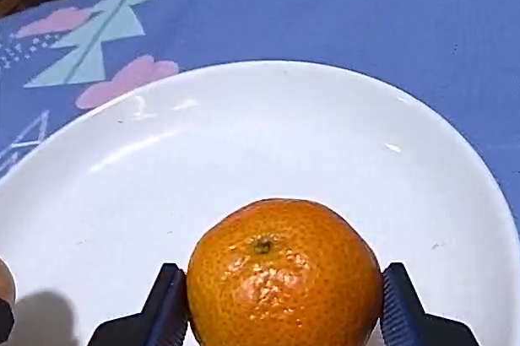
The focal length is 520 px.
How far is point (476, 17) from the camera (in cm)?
29.8
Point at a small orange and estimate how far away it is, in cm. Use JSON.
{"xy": [284, 279], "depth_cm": 10.7}
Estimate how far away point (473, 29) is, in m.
0.291
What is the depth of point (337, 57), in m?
0.303
